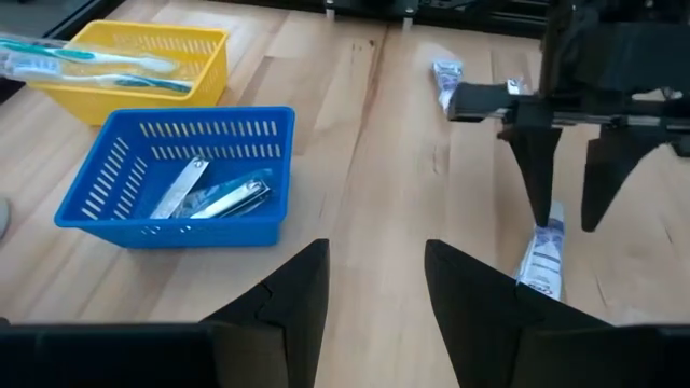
fingertips to the blue tray @ (108, 177), forward component along the tool axis only in centimetres? Round it.
Answer: Around 16 centimetres to go.
Which direction, left or right, aligns the end effector with the blue tray @ (108, 177)?
Answer: Hmm, left.
